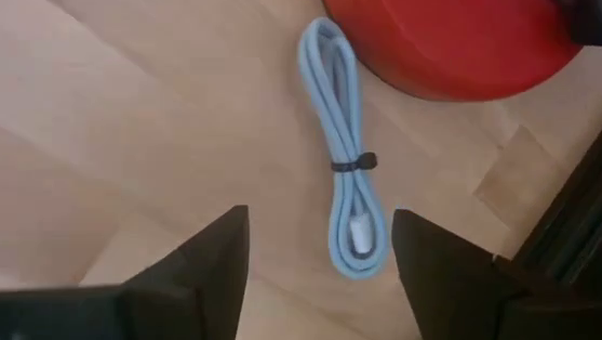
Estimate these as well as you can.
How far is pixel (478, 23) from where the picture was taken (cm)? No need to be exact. 14 centimeters
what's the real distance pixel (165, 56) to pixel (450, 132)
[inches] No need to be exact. 5 inches
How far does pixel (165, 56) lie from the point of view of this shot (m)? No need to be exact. 0.13 meters
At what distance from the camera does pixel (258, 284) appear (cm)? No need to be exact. 16 centimeters
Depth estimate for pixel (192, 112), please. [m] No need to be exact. 0.14 meters
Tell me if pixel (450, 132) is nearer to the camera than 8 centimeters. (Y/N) N
